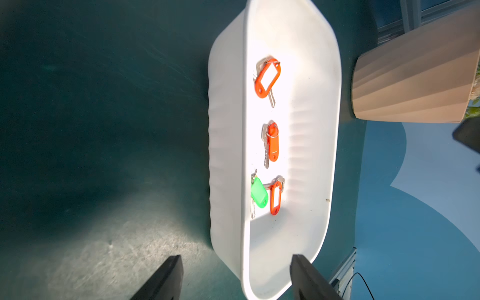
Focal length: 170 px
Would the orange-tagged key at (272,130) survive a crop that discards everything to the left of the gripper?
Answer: yes
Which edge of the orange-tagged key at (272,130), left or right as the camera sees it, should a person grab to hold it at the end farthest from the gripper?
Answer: right
